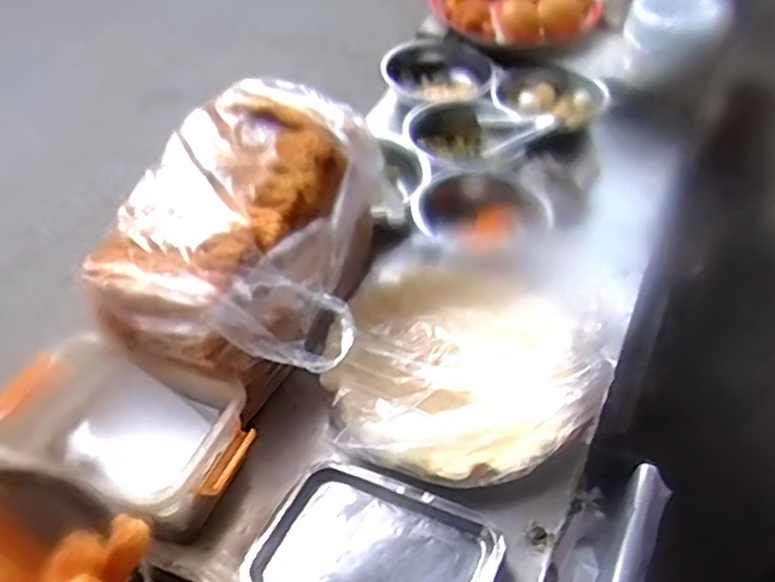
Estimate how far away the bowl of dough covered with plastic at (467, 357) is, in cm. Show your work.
Edges: (320, 375), (611, 373)
Real size ≈ 39.0 cm
Apparent size = √((611 − 320)² + (375 − 373)²) = 291 px
Focal length ≈ 720 px
Depth = focal length × real size / apparent size = 720 × 39.0 / 291 = 96.5 cm
